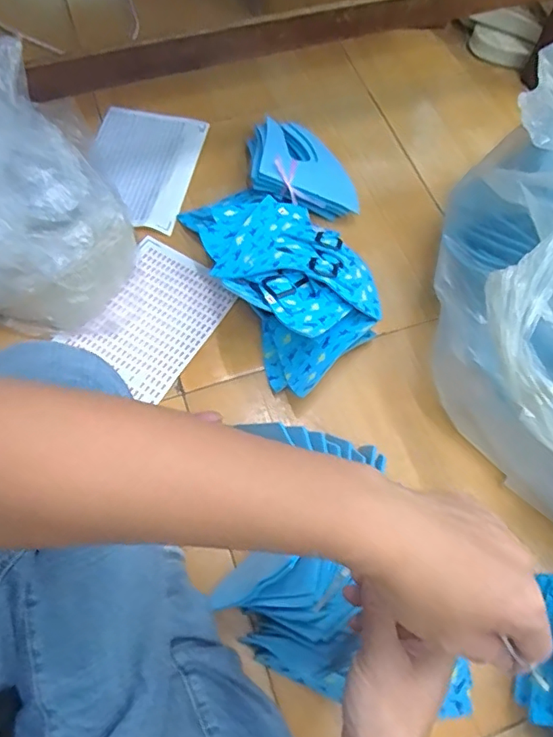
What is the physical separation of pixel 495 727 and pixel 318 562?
23.9cm

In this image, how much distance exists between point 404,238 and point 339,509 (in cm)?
54.3

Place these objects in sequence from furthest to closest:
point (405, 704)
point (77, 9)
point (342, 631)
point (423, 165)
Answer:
point (77, 9) > point (423, 165) > point (342, 631) > point (405, 704)

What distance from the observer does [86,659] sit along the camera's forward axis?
38.4 cm

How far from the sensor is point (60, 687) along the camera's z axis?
1.249 feet

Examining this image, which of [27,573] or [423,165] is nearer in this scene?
[27,573]

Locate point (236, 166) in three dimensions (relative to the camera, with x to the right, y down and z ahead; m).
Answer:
(-0.055, -0.280, 0.751)

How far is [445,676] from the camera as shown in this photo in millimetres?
327

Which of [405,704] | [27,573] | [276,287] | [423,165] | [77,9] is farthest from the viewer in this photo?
[77,9]

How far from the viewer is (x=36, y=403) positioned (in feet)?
0.705

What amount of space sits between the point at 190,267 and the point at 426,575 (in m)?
0.514

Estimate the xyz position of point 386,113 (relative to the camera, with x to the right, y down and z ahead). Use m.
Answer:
(0.167, -0.386, 0.820)

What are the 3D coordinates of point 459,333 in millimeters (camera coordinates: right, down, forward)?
(196, -37, 581)

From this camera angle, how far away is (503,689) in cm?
49.5

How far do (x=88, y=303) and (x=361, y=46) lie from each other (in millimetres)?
605

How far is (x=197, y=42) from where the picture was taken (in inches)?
23.21

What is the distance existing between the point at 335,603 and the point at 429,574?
185mm

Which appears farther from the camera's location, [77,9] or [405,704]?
[77,9]

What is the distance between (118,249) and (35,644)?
1.343 feet

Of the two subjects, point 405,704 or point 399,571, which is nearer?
point 399,571

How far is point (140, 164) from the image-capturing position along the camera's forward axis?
0.730 meters

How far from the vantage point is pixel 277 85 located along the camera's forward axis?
80.4 centimetres

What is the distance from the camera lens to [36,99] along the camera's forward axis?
21.76 inches
